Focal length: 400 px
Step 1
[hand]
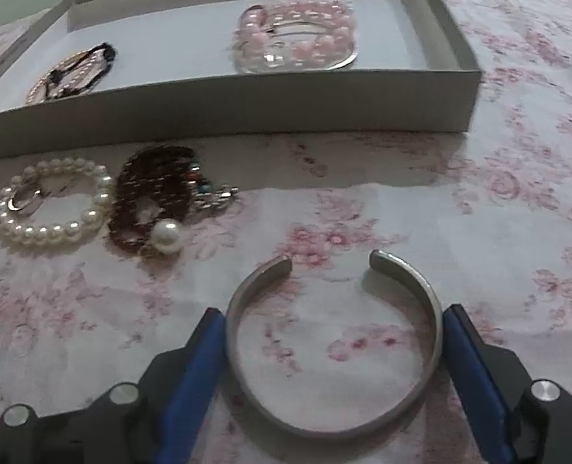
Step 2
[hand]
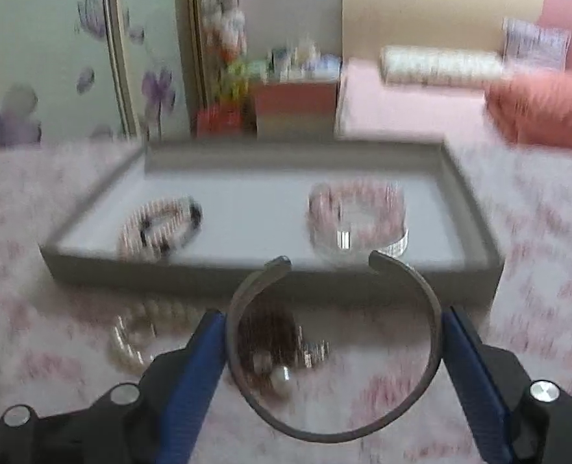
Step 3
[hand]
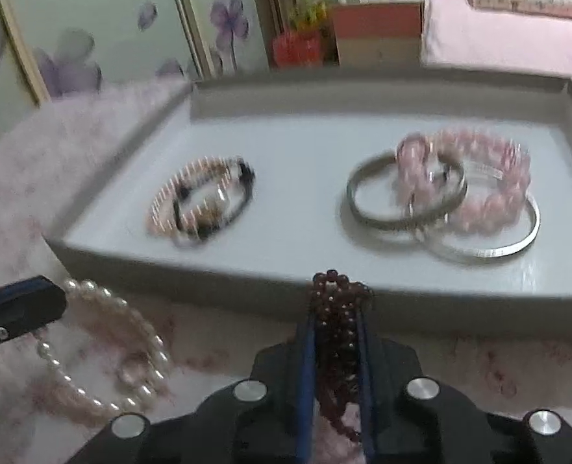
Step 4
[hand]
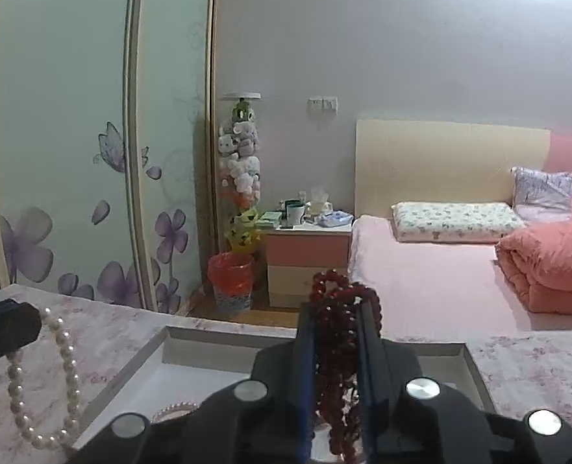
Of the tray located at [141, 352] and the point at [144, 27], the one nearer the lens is the tray located at [141, 352].
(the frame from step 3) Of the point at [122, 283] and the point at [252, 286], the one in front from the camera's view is the point at [252, 286].
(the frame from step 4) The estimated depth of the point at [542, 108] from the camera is 193.6 cm.
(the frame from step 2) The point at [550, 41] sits 167.0 cm from the camera.
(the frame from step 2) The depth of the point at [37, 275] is 29.0 cm.
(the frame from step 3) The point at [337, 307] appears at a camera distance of 11.5 cm.
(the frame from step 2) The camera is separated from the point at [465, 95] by 157.2 cm.
